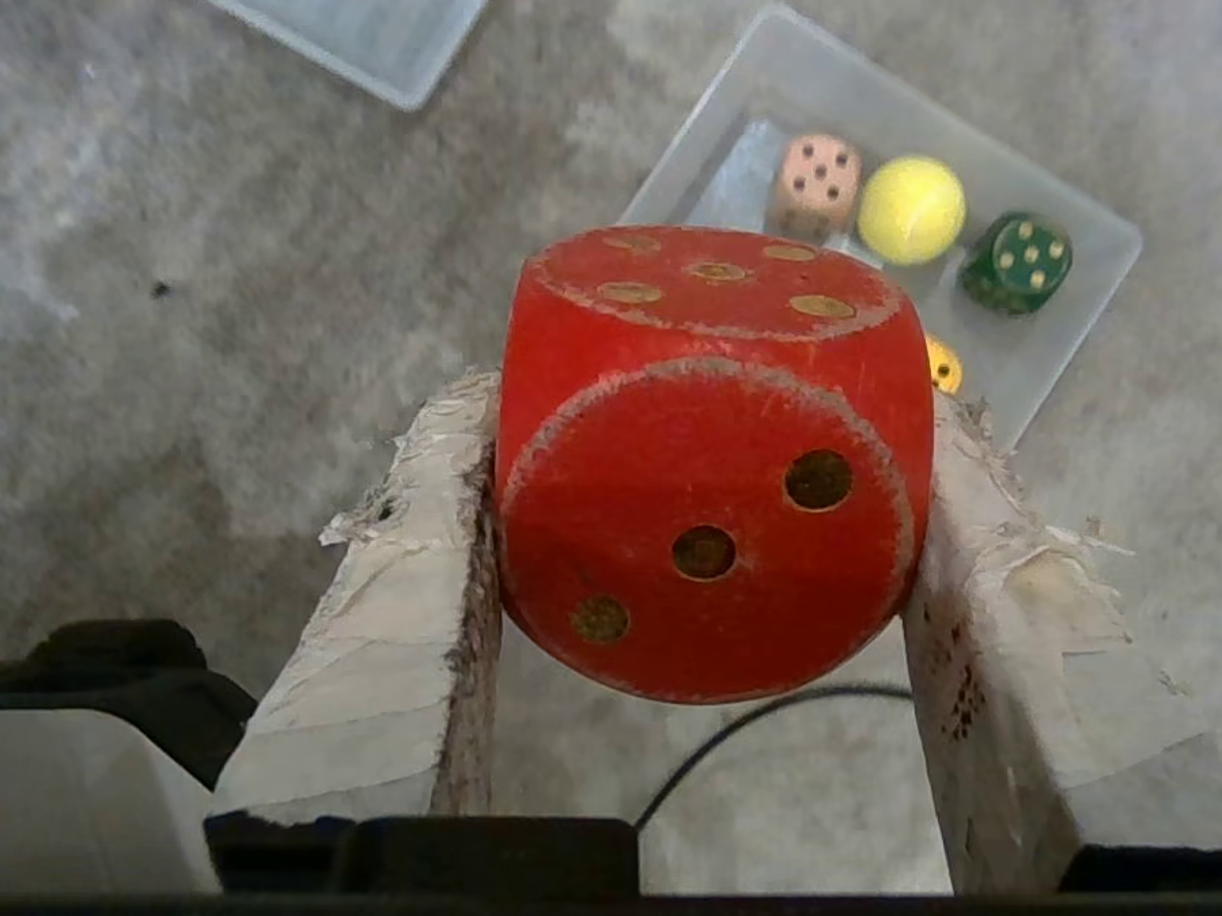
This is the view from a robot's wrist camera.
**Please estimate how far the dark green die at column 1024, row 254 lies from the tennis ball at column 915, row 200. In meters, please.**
0.073 meters

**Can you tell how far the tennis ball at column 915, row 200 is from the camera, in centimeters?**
51.6 centimeters

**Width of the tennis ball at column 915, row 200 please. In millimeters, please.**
61 millimeters

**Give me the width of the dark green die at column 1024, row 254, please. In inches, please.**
2.1 inches

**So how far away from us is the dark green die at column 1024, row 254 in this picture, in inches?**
20.4 inches

